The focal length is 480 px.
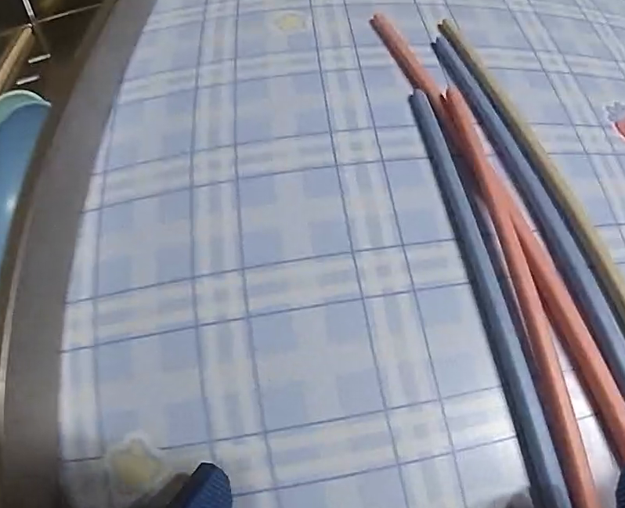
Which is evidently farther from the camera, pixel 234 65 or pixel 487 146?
pixel 234 65

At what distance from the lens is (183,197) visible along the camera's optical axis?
0.537 feet

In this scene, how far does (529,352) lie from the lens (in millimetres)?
135

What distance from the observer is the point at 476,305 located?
0.14 metres

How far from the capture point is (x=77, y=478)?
0.12 m

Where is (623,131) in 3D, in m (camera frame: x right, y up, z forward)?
(0.135, 0.062, 0.180)

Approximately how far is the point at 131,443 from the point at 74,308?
0.05 m

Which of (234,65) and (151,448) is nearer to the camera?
(151,448)

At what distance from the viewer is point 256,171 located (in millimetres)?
168

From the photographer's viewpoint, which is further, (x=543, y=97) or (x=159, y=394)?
(x=543, y=97)

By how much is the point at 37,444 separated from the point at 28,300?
39 millimetres

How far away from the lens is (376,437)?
4.97 inches

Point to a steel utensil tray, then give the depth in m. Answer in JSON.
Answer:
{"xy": [81, 92], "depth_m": 0.147}

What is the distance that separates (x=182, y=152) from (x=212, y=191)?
0.91 inches

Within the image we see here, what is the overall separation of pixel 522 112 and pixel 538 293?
0.08 m

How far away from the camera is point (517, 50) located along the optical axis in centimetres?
20.1

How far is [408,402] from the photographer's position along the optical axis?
130mm

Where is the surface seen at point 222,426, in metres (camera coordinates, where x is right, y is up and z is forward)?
(-0.027, -0.047, 0.129)
